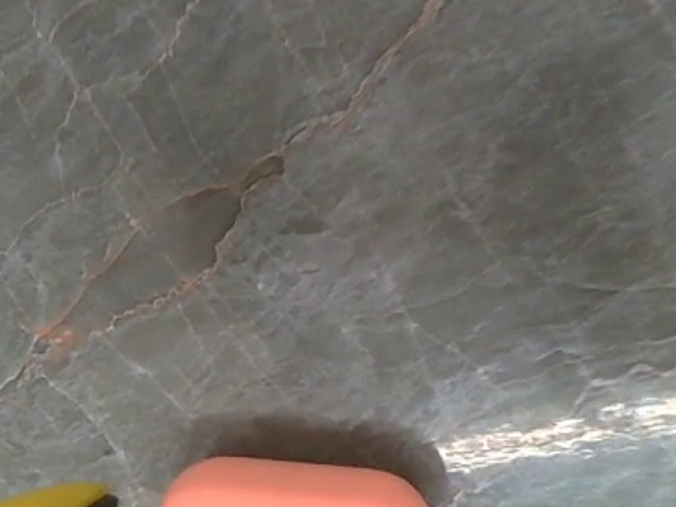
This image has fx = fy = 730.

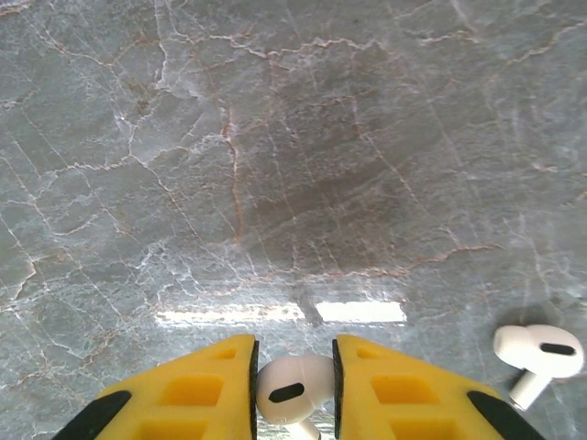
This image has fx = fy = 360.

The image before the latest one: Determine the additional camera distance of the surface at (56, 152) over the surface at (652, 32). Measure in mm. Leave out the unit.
39
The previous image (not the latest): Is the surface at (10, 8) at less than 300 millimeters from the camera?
yes
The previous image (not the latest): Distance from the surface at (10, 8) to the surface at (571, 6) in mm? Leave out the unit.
118
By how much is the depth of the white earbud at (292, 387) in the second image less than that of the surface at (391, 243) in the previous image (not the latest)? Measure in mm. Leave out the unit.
67
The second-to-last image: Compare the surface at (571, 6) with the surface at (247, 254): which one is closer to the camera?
surface at (571, 6)
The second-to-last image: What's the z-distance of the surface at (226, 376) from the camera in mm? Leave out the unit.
166
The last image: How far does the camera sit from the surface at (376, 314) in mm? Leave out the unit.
121
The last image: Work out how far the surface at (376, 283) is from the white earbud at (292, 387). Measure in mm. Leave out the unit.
48
